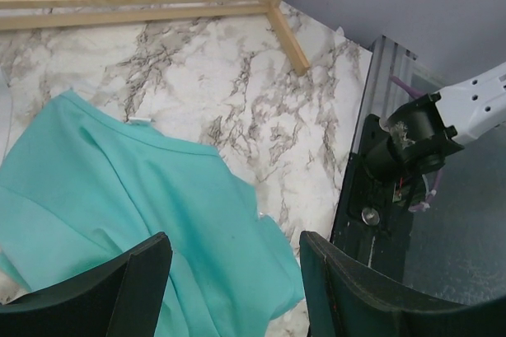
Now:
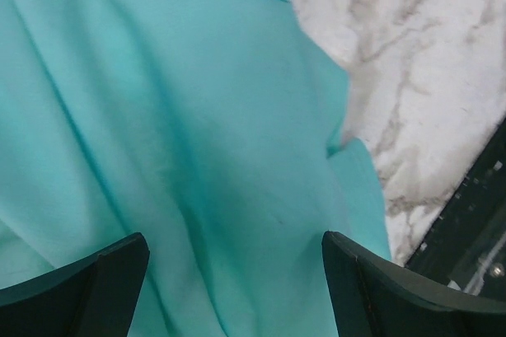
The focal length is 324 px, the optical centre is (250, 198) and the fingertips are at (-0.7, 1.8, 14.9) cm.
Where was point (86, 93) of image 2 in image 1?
[141, 195]
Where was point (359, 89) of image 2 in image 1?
[261, 194]
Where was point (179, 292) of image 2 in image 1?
[188, 297]
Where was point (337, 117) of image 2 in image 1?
[254, 206]
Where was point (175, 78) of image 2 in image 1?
[178, 189]
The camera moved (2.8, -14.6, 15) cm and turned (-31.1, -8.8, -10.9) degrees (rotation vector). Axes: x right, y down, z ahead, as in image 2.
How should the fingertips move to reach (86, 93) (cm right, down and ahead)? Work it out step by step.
In image 1: (141, 195)
Lens distortion: small
Corrected for the turn = (141, 195) rotated by (31.1, 8.8, 10.9) degrees = (202, -17)
Disparity in x = 202 - 86 = 116 px
Pixels from centre = 202 - 250 = -48 px
Depth = (focal length · move right - pixels from centre · move ahead) / disparity = (324 · 2.8 - (-48) · 15) / 116 = (907.2 - (-720)) / 116 = 1627.2 / 116 = 14.0 cm
Right of the camera = (x - centre x) · depth / focal length = (86 - 250) · 14.0 / 324 = -7.1 cm
Down from the camera = (y - centre y) · depth / focal length = (93 - 198) · 14.0 / 324 = -4.5 cm
From the fingertips = (right, down, depth) - fingertips = (-7.1, -4.5, 14.0) - (-0.7, 1.8, 14.9) = (-6.4, -6.3, -0.9) cm
Is that point where the fingertips would close? no
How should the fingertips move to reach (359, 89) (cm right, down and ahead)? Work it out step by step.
In image 1: (261, 194)
Lens distortion: small
Corrected for the turn = (261, 194) rotated by (31.1, 8.8, 10.9) degrees = (339, 4)
Disparity in y = 4 - 89 = -85 px
Pixels from centre = 4 - 198 = -194 px
Depth = (focal length · move down - pixels from centre · move ahead) / disparity = (324 · (-14.6) - (-194) · 15) / (-85) = (-4730.4 - (-2910)) / (-85) = -1820.4 / (-85) = 21.4 cm
Right of the camera = (x - centre x) · depth / focal length = (359 - 250) · 21.4 / 324 = 7.2 cm
Down from the camera = (y - centre y) · depth / focal length = (89 - 198) · 21.4 / 324 = -7.2 cm
From the fingertips = (right, down, depth) - fingertips = (7.2, -7.2, 21.4) - (-0.7, 1.8, 14.9) = (7.9, -9.0, 6.5) cm
Is that point where the fingertips would close? no
